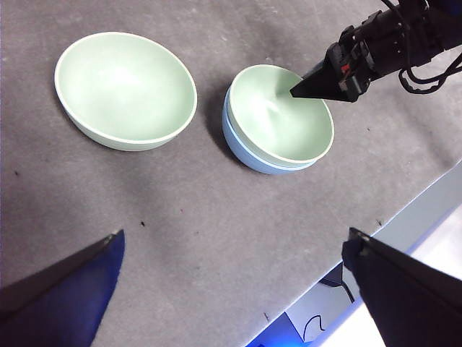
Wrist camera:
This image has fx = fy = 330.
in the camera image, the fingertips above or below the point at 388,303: above
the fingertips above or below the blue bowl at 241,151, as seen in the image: below
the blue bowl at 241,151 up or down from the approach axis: down
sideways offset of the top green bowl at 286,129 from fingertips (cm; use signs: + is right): 7
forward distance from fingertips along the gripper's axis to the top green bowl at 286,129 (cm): 33
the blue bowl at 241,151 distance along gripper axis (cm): 26
